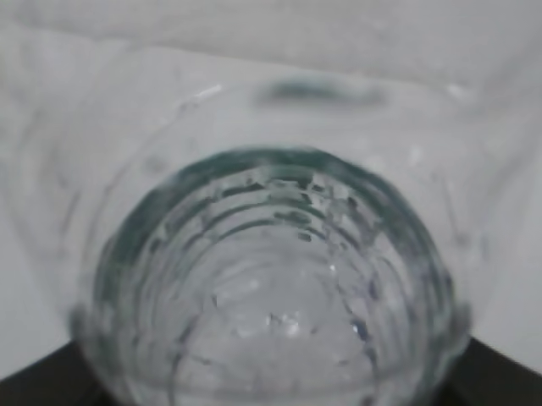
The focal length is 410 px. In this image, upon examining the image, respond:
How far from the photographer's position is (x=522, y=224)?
0.903ft

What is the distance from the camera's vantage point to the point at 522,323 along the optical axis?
21.9 centimetres

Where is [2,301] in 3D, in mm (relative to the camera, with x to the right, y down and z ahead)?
(-150, 63, 232)

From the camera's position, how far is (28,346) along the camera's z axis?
0.690 feet

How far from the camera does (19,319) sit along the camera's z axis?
0.731 ft

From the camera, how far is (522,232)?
27.0cm

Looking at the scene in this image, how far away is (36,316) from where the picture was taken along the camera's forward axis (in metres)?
0.224

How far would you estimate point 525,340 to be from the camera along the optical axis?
0.692ft

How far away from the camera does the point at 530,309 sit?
0.225 meters

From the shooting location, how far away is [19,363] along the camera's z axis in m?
0.204
